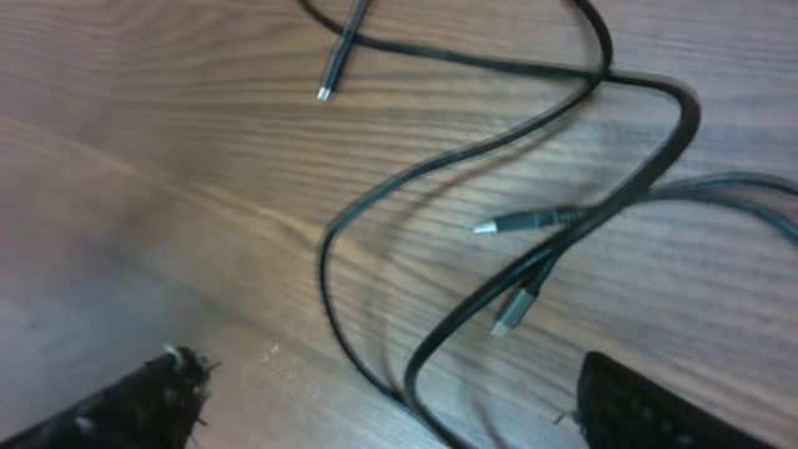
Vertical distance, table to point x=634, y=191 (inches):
0.0
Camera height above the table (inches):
8.4
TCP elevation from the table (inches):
5.0
